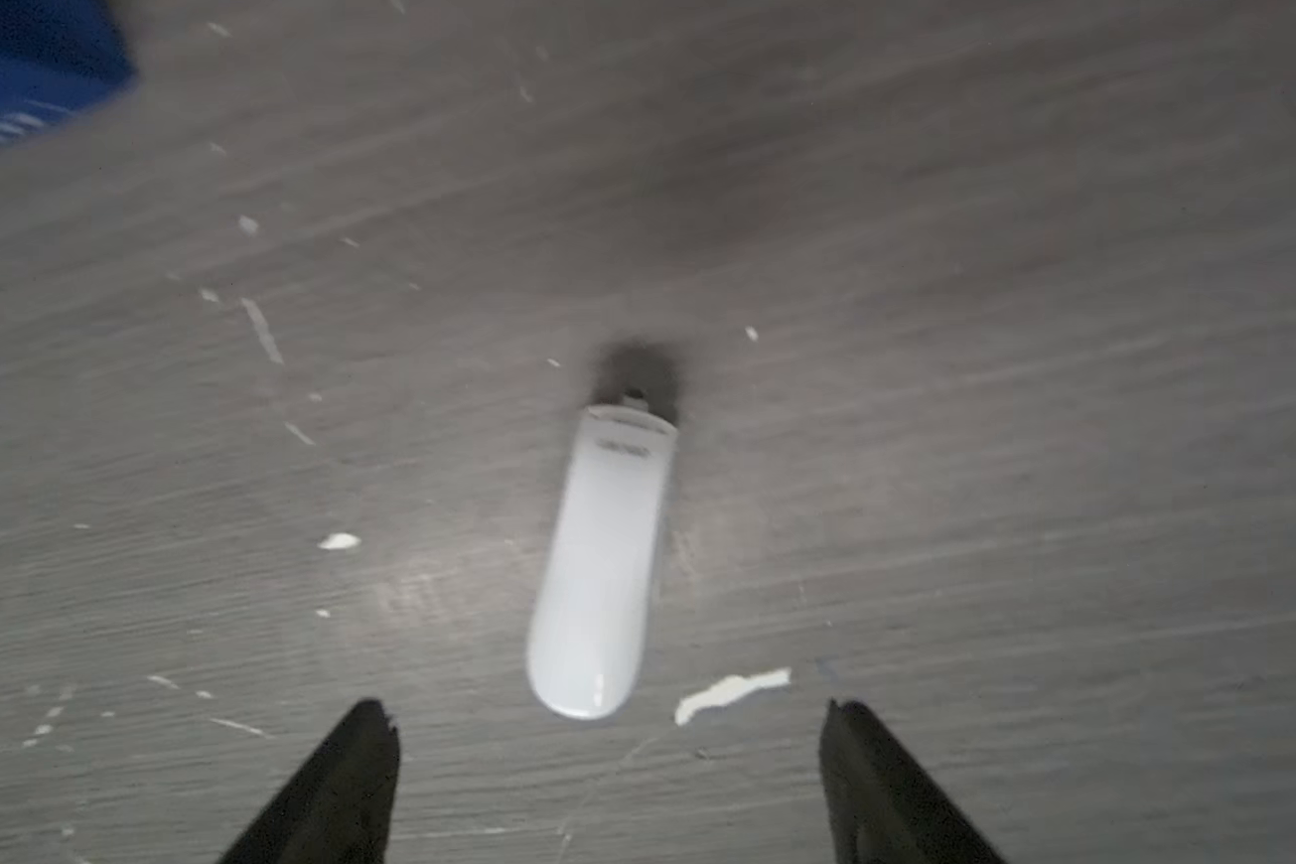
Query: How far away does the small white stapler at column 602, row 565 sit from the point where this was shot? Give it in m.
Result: about 0.140 m
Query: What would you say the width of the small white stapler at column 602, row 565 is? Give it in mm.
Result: about 22 mm
